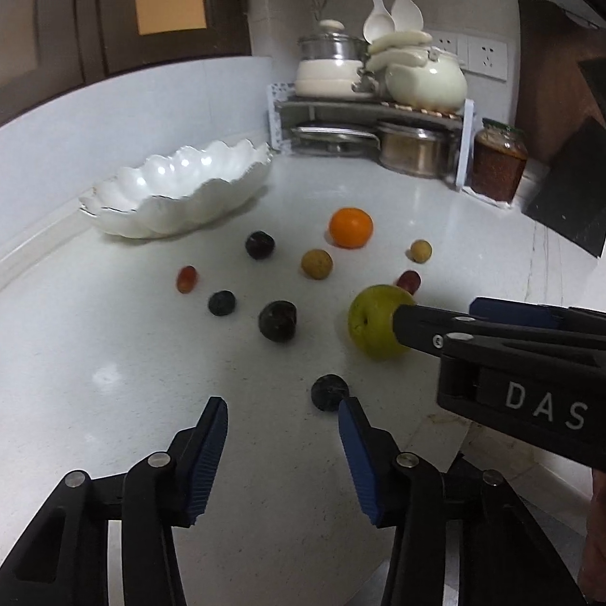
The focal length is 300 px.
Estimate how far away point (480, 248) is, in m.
0.283
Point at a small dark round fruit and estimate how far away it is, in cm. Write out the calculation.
Position in the image: (279, 317)
Edges: (277, 301), (277, 342)
Span in the image = 342 - 301 = 41 px
True span ≈ 2.8 cm
Depth = focal length × true span / span in the image = 300 × 2.8 / 41 = 20.5 cm
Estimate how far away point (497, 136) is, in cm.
30.8
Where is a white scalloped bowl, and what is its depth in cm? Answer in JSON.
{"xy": [177, 199], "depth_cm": 26.9}
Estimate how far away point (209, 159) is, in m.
0.447
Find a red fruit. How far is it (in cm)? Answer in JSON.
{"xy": [410, 280], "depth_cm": 22.6}
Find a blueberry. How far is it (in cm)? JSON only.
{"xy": [222, 303], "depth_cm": 22.7}
